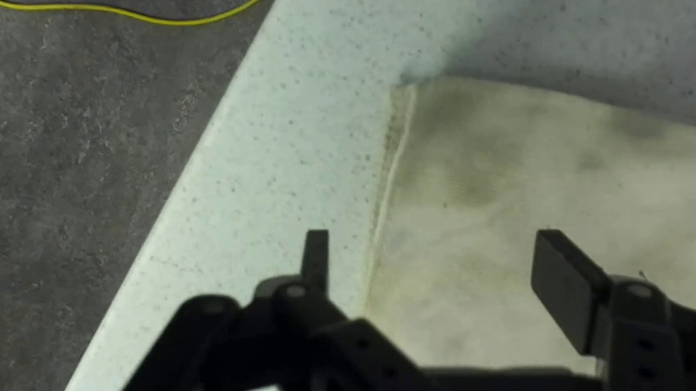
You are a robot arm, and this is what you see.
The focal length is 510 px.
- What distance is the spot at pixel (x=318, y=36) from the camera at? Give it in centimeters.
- Approx. 20.8 cm.
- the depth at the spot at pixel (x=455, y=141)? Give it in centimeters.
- Approx. 22.0 cm.
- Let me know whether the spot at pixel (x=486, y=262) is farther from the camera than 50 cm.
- No.
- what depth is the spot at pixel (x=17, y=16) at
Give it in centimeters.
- Approx. 113.4 cm.
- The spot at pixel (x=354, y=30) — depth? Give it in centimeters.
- Approx. 20.5 cm.
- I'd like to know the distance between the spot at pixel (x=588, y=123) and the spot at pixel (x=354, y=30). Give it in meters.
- Approx. 0.105 m.
